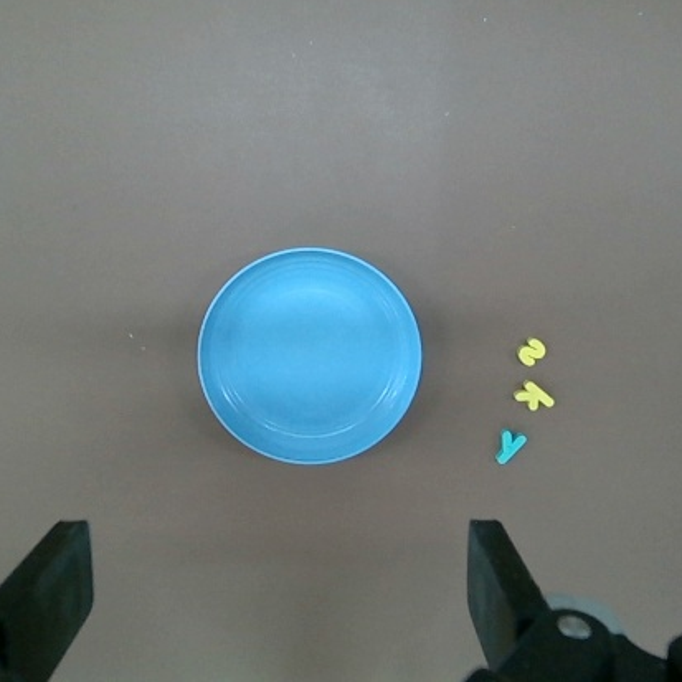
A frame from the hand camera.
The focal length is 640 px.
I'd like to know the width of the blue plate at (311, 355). 19.6 cm.
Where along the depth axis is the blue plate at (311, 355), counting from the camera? 58.5 cm.
